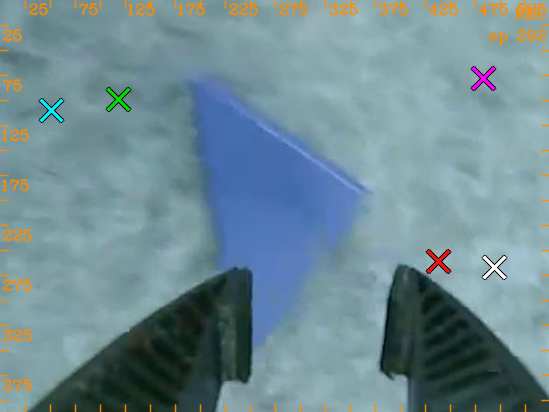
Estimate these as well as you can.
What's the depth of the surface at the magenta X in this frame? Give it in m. 0.152 metres
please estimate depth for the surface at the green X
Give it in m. 0.154 metres
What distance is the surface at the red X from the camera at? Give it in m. 0.160 metres
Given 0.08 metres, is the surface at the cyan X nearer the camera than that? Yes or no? no
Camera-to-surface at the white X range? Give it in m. 0.160 metres
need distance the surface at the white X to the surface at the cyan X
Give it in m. 0.106 metres
